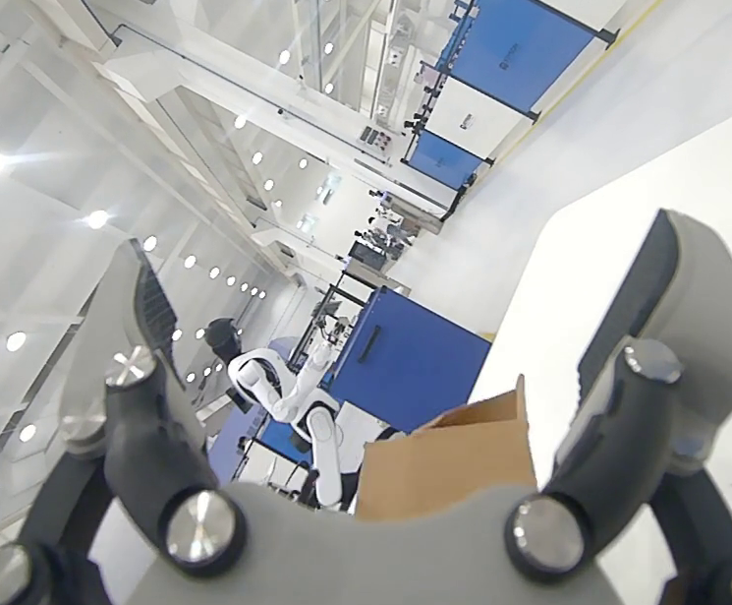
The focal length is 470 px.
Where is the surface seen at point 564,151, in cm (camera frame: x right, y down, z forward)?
(154.1, -113.2, 340.5)

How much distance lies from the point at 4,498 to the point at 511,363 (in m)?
7.353

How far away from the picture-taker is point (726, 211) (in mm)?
427

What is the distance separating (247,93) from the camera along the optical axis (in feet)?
13.797

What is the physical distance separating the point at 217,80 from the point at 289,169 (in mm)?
1718

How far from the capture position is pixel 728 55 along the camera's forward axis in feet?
5.895

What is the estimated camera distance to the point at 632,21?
3.228 metres

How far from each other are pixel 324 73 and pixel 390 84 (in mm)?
960

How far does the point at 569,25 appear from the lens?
11.219 feet

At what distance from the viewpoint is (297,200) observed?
5935mm

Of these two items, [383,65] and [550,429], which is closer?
[550,429]

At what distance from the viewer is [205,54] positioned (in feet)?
13.252

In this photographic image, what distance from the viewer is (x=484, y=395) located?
30.86 inches

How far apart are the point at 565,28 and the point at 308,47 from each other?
3.341 m

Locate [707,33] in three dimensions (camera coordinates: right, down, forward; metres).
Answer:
(1.679, -1.277, 2.026)

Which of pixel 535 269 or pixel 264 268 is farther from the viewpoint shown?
pixel 264 268

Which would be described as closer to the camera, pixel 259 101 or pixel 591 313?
pixel 591 313

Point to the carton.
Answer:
[458, 450]
